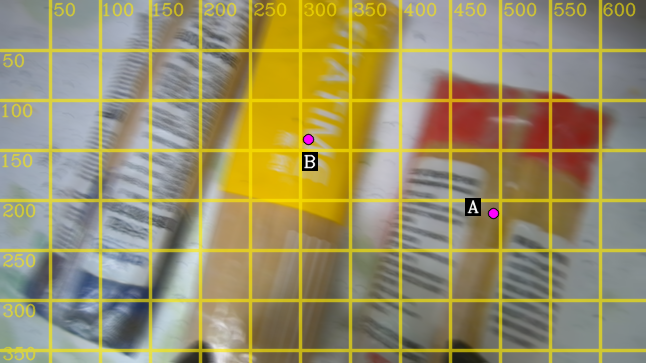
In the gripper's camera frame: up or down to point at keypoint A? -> Up
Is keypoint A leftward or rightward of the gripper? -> Right
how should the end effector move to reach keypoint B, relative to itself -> Left: 0.9 cm, up: 6.4 cm, forward: 7.1 cm
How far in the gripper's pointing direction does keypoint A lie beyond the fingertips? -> 3.6 cm
